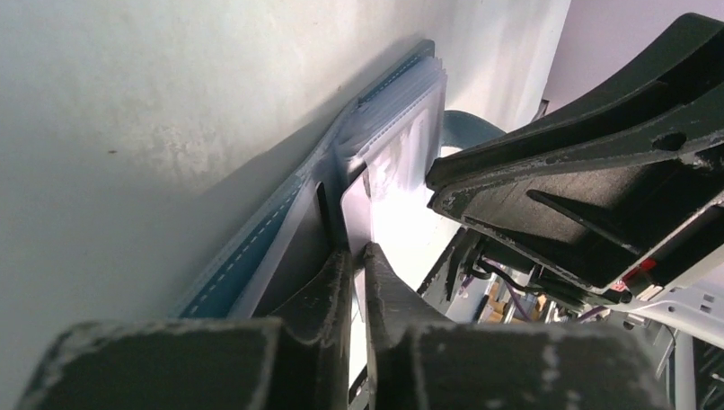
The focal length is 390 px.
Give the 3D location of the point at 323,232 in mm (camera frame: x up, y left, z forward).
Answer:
(-9, 13, 134)

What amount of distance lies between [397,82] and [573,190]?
79 millimetres

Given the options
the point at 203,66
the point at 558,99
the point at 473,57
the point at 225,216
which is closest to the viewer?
the point at 203,66

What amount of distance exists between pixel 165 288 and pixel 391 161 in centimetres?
8.1

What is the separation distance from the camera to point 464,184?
0.481 ft

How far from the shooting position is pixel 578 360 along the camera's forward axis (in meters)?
0.032

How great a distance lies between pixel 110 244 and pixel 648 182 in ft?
0.571

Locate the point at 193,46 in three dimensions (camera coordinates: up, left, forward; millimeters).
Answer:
(32, 34, 77)

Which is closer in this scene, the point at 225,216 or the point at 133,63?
the point at 133,63

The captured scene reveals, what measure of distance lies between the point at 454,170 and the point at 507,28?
0.175m

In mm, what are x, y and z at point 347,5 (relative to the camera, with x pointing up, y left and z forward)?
(59, 4, 114)

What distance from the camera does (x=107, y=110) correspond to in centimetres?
6.7

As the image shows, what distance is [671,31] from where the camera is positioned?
0.506ft

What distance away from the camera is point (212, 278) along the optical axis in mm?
99

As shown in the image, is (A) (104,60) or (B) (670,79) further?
(B) (670,79)

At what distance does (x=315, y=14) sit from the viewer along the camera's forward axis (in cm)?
10.4

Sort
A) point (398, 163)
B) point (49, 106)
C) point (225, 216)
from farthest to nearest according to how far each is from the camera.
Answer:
1. point (398, 163)
2. point (225, 216)
3. point (49, 106)

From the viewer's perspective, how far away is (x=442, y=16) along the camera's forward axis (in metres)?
0.174

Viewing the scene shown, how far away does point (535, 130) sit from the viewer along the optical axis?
158mm

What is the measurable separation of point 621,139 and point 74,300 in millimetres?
166

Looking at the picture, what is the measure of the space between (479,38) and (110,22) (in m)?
0.213

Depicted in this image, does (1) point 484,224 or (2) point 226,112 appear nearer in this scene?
(2) point 226,112

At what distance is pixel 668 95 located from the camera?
0.150m
